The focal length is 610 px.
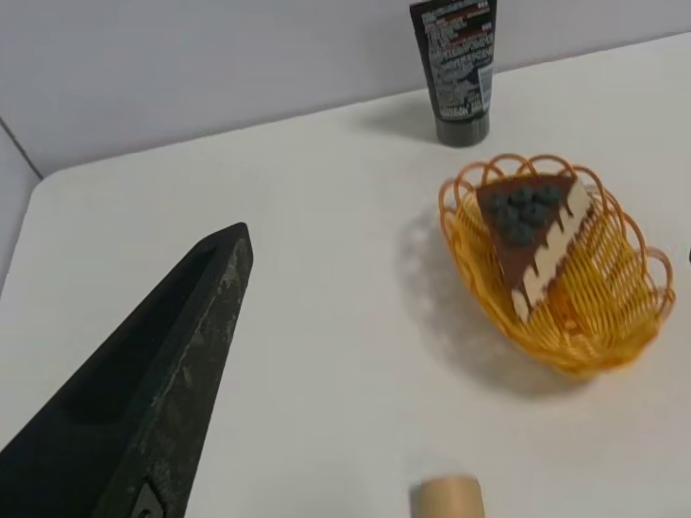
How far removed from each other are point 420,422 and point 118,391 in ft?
0.97

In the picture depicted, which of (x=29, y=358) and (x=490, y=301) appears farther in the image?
(x=29, y=358)

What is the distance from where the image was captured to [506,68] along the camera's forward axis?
0.60m

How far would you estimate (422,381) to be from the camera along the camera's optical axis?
37.7 centimetres

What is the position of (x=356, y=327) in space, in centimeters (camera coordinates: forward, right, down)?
(41.6, 0.9, 4.7)

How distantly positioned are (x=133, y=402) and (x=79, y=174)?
1.879ft

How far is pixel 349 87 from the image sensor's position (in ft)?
1.95

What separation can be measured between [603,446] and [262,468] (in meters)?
0.20

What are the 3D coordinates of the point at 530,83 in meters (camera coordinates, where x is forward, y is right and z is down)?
(0.575, 0.180, -0.171)

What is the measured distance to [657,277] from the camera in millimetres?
400

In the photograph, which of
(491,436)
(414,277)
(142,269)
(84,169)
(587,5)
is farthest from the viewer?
(84,169)

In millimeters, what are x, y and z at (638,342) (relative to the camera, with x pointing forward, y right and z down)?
(319, 162, 46)

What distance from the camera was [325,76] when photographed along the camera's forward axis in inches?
23.00

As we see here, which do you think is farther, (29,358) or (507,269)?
(29,358)

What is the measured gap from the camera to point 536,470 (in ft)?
1.07

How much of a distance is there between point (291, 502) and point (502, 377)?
0.14 metres

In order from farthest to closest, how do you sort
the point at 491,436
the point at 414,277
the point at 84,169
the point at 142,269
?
1. the point at 84,169
2. the point at 142,269
3. the point at 414,277
4. the point at 491,436

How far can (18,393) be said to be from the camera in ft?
1.43

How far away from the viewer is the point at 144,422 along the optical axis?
0.08 metres

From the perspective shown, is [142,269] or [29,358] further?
[142,269]

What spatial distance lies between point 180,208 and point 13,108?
0.18 metres

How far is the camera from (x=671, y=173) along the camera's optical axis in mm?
461
